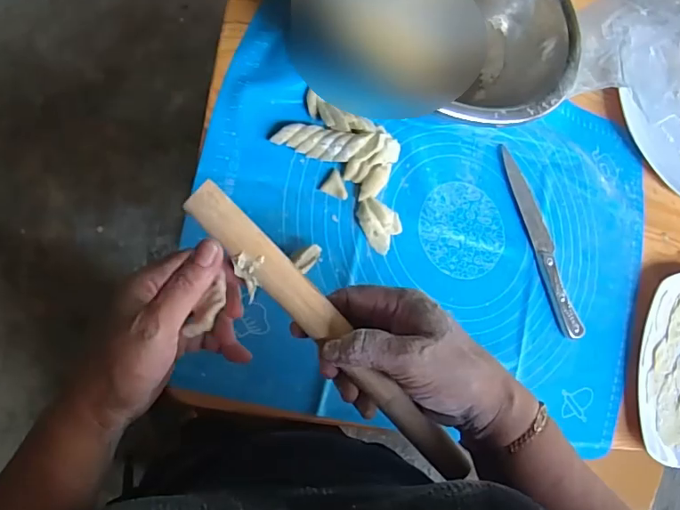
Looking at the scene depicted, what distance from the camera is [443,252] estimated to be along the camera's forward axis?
0.521 metres

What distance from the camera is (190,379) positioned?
1.451 ft

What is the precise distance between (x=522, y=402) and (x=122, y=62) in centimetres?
124.1

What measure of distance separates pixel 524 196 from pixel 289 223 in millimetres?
246

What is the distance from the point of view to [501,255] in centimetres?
53.9

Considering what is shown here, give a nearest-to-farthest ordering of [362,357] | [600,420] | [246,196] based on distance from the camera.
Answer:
[362,357] → [246,196] → [600,420]

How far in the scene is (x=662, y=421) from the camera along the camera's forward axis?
0.571 m

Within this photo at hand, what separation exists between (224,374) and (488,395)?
239 mm

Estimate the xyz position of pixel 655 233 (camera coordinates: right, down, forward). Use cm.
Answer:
(39.7, -4.3, 60.6)

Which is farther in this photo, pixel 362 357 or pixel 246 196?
pixel 246 196

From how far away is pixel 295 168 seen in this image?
1.617 ft

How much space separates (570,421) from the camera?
1.772 feet

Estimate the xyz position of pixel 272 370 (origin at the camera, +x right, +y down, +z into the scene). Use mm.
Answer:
(-58, 100, 465)

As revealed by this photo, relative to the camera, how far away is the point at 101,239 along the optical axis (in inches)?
45.62

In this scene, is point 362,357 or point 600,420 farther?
point 600,420

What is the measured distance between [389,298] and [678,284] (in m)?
0.457

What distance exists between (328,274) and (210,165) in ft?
0.469

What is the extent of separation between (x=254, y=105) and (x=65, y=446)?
1.127 ft

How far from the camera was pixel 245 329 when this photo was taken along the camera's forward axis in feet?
1.525

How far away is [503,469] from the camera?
1.063 ft

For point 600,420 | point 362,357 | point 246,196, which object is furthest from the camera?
point 600,420

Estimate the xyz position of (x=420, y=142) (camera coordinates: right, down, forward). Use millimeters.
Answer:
(80, -112, 529)

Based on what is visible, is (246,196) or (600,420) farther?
(600,420)
